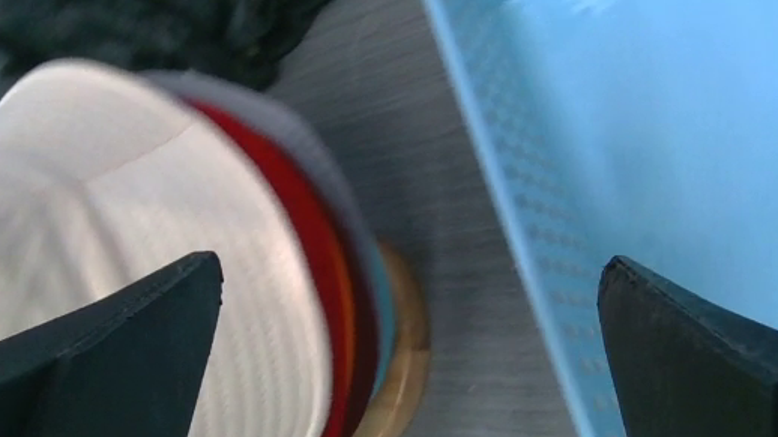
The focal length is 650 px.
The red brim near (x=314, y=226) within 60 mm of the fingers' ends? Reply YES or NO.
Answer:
NO
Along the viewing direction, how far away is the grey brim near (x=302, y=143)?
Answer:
323 mm
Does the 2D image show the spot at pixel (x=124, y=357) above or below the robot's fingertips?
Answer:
below
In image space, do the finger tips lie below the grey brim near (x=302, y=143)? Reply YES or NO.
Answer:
YES
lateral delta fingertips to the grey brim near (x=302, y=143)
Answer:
53 mm left
